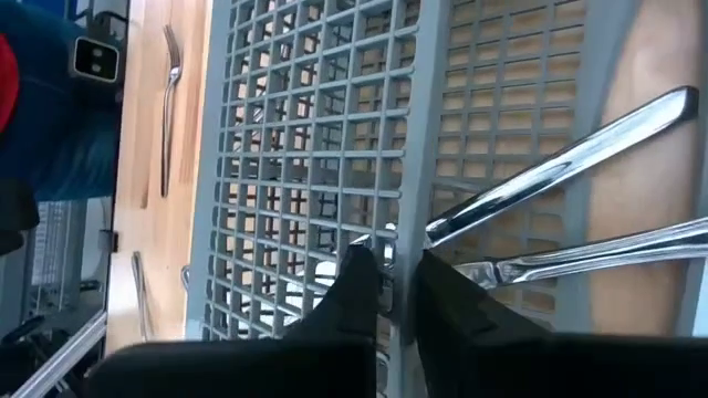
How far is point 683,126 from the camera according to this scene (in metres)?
0.128

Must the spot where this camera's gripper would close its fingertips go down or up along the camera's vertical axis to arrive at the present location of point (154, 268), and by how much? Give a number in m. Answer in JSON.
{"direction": "down", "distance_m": 0.045}

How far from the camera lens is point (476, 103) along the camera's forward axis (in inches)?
6.51

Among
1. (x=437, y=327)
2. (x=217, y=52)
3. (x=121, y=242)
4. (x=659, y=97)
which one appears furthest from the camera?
(x=121, y=242)

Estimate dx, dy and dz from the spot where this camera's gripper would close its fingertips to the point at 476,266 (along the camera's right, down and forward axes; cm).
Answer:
(4.3, 1.1, 5.1)

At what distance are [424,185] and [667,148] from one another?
0.107m

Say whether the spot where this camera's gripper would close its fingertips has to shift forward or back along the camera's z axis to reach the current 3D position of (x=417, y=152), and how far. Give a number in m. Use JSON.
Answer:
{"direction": "back", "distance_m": 0.020}

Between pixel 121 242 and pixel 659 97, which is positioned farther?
pixel 121 242

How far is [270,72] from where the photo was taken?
0.134 meters

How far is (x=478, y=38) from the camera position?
16.8 centimetres

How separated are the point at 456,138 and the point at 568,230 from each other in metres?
0.062

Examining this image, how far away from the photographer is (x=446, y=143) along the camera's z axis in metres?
0.172

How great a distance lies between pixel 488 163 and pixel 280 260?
101 mm

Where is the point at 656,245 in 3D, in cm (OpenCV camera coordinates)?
(10.8, 1.6, 12.7)

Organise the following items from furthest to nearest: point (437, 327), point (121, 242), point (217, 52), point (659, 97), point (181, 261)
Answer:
point (121, 242), point (181, 261), point (217, 52), point (659, 97), point (437, 327)

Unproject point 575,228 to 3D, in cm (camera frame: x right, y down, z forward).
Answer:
(8.9, 1.1, 14.4)

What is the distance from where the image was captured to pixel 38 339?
56.5cm

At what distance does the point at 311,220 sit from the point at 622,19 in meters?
0.145

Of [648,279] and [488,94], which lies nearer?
[648,279]

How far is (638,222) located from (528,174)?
4.3 centimetres

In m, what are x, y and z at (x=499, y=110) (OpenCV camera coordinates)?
(0.064, -0.041, 0.160)

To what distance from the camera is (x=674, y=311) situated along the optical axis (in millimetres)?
127

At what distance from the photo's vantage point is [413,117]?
9.1 cm

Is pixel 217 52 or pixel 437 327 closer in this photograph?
pixel 437 327

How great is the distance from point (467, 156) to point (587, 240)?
60 millimetres

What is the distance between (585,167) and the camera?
0.450 feet

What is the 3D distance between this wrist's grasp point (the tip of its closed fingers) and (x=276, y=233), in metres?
0.046
